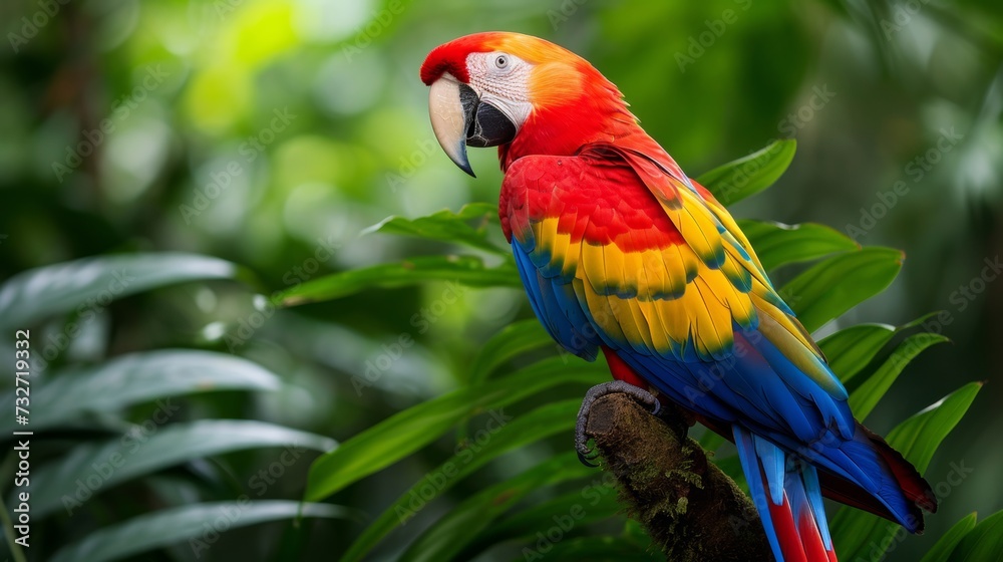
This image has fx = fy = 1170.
depth of the green leaf at pixel 154,455
(Unit: centimetres)
64.1 cm.
